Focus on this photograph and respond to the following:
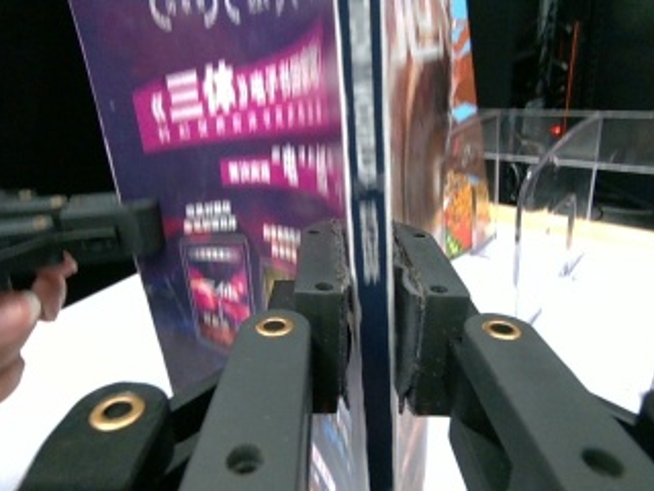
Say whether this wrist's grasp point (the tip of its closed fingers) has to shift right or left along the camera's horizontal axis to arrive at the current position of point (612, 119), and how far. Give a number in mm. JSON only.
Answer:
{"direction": "right", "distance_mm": 199}

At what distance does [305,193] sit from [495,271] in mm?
293

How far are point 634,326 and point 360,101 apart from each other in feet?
1.021

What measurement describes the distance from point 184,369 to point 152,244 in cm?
7.2

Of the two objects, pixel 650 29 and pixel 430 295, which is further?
pixel 650 29

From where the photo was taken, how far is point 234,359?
0.214 feet

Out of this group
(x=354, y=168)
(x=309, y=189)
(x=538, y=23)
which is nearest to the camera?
(x=354, y=168)

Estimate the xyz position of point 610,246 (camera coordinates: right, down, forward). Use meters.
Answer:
(0.257, 0.001, 0.401)

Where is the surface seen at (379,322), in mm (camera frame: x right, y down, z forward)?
(10, 15, 89)

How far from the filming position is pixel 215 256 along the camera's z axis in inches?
7.23

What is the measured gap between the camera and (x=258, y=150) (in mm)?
157

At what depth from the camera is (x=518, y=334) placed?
2.91 inches

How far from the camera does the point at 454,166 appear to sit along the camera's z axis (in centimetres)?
38.6

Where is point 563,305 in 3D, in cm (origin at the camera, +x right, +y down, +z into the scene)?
(17.6, 4.5, 33.0)

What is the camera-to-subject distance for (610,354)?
282 mm

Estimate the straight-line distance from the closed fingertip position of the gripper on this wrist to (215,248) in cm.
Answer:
8.9

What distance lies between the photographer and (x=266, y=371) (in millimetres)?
62

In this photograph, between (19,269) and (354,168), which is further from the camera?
(19,269)

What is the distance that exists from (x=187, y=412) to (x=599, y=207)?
2.101 m

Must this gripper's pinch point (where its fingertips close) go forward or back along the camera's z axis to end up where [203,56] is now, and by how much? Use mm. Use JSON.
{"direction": "forward", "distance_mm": 48}

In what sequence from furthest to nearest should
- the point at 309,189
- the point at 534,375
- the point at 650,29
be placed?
the point at 650,29 > the point at 309,189 > the point at 534,375

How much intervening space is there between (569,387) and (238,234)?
13.4cm

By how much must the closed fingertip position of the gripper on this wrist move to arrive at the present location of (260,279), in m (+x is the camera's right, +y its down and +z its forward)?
(-0.034, 0.004, 0.057)

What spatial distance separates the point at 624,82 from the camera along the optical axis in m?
1.564

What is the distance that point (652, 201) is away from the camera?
5.120 feet
